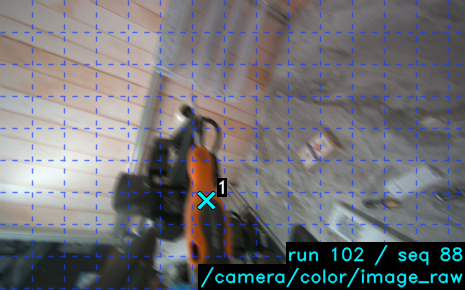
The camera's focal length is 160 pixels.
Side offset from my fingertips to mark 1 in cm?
left by 0.9 cm
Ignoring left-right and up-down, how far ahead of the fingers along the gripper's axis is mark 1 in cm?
2.1 cm
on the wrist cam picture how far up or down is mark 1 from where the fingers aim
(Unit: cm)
up by 0.5 cm
